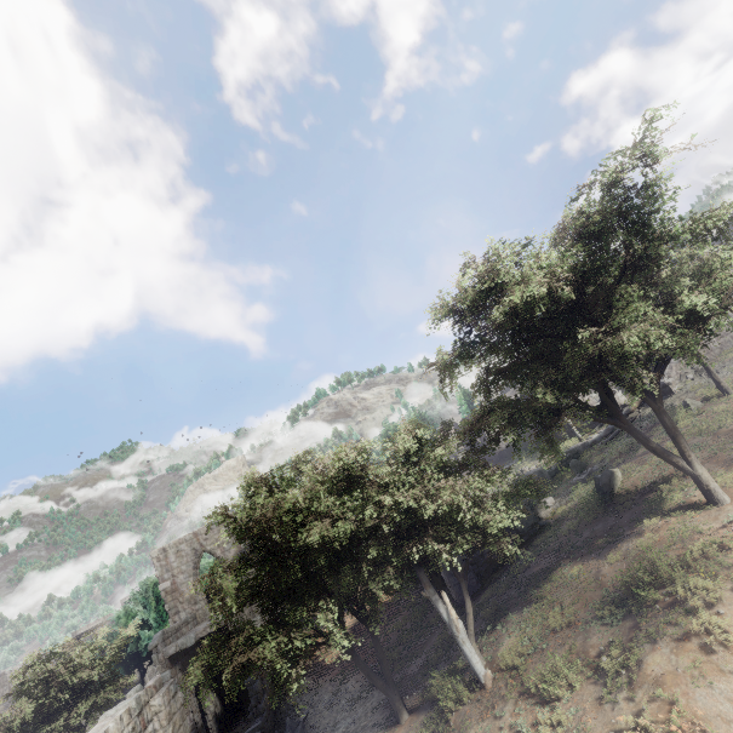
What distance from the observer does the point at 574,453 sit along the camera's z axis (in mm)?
29248

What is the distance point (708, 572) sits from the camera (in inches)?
401

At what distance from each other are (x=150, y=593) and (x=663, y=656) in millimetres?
37860

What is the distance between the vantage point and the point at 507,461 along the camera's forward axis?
4635cm

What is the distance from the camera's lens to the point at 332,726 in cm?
1654

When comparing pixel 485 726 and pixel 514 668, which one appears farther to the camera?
pixel 514 668

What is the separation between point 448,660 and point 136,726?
35.6ft

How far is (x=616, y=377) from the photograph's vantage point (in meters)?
14.0

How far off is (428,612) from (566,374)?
16428 mm

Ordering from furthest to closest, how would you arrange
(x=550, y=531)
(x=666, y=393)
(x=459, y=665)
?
(x=666, y=393), (x=550, y=531), (x=459, y=665)

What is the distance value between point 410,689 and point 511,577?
606cm

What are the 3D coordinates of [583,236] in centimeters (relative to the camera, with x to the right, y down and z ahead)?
(787, -467, 1408)

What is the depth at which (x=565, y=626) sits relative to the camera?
11939 mm

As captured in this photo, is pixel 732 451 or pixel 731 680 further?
pixel 732 451

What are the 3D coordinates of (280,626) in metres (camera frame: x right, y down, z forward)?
(-2.94, 8.93, 13.15)

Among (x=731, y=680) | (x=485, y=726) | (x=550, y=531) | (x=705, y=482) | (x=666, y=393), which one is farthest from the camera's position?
(x=666, y=393)

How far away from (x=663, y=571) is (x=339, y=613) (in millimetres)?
10065

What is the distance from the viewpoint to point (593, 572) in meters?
13.8

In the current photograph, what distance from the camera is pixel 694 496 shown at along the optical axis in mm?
14019

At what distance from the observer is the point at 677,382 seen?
27.1 meters

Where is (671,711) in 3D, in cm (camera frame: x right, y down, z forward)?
(615, 698, 768)

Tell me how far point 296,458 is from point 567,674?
21759mm

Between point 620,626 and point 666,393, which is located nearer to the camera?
point 620,626
